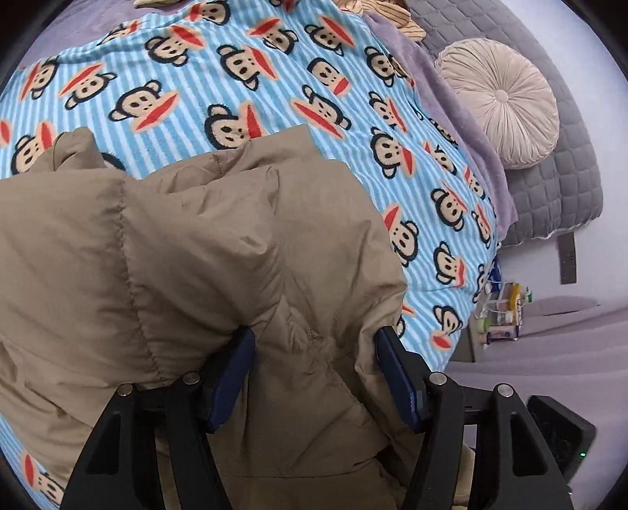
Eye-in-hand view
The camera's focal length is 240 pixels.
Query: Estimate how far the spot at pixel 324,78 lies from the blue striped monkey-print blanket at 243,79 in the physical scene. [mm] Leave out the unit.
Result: 135
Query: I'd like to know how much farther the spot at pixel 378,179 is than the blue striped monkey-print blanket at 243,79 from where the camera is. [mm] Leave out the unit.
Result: 85
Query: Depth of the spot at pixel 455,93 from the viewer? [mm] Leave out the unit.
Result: 372
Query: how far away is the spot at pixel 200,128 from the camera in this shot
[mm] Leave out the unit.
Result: 199
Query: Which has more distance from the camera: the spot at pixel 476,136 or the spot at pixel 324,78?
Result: spot at pixel 476,136
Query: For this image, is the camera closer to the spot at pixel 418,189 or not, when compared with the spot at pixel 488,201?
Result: yes
